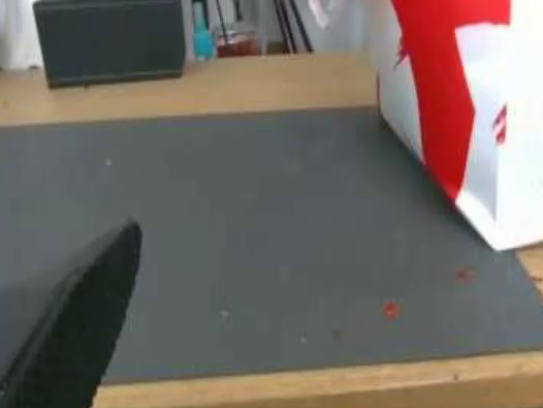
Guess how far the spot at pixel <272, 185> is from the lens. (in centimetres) 49.2
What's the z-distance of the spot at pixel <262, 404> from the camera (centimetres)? 28.7
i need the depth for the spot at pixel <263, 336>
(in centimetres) 32.5
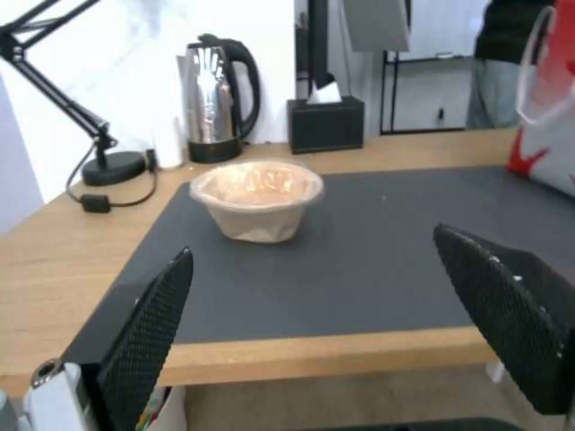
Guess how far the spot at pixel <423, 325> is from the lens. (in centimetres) 30.2
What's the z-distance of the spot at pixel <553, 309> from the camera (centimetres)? 7.3
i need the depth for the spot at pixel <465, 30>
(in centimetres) 268.2
